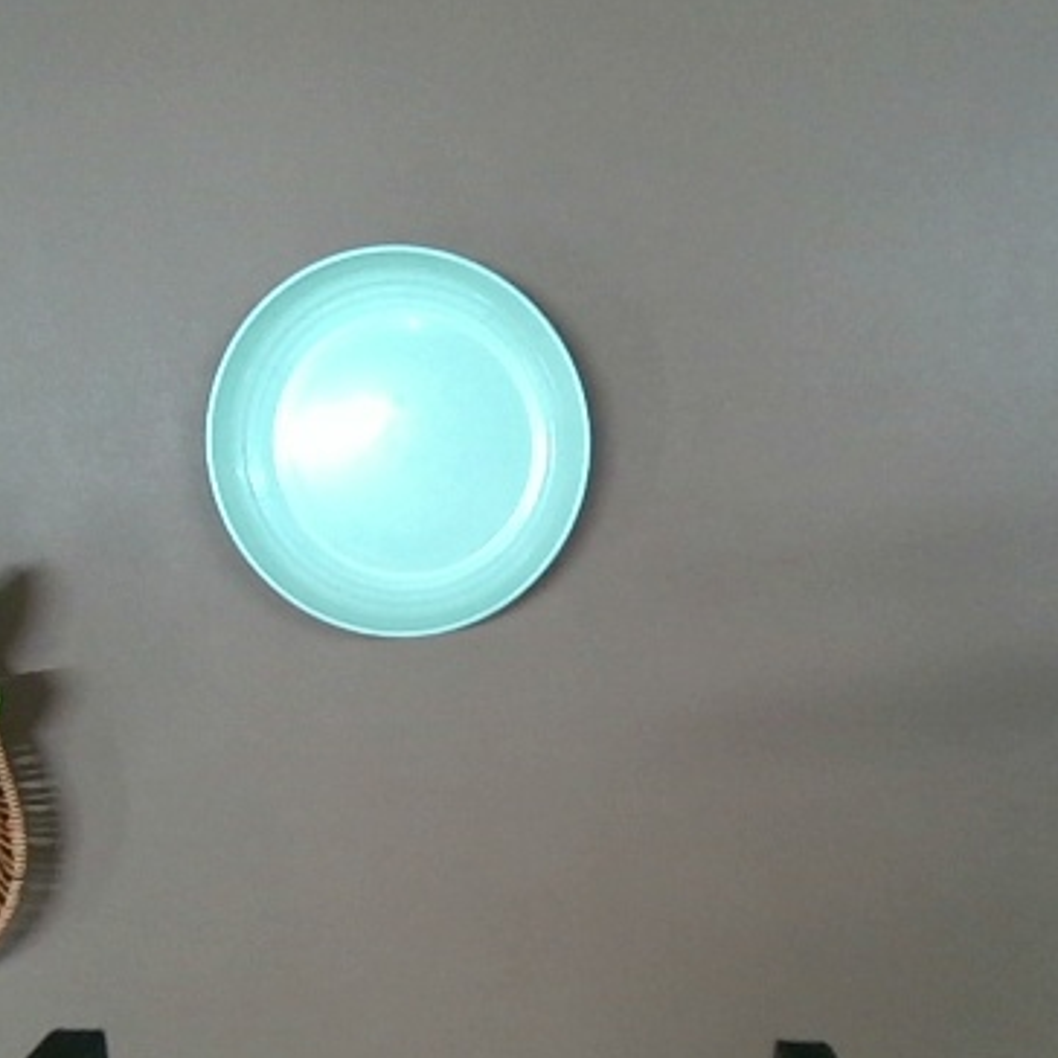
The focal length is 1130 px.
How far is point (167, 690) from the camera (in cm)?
63.2
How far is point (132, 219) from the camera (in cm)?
58.3
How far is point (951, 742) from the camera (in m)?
0.631
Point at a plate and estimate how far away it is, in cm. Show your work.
Location: (396, 420)
Endpoints: (398, 245), (398, 635)
Span in pixels = 635 − 245 = 390 px
Real span ≈ 19.8 cm
Depth = focal length × real span ÷ span in pixels = 1130 × 19.8 ÷ 390 = 57.4 cm
